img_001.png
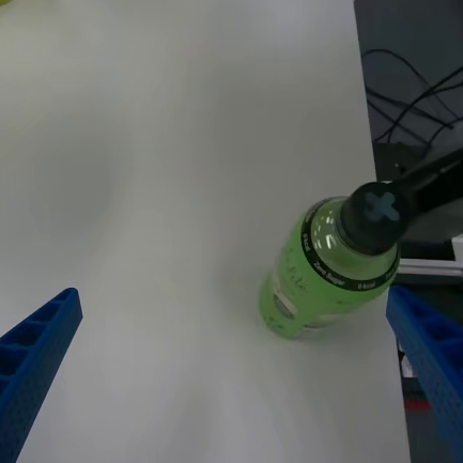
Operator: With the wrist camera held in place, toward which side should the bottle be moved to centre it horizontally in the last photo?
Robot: Left
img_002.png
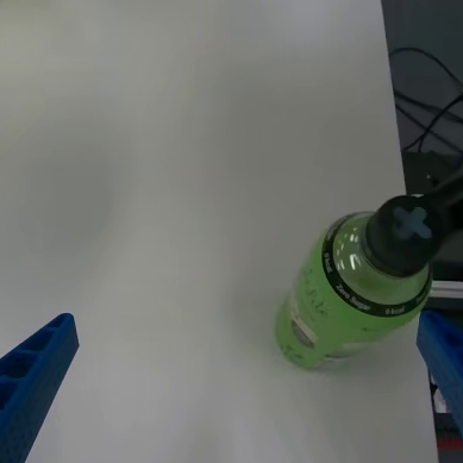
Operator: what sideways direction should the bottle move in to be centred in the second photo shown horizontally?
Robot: Left
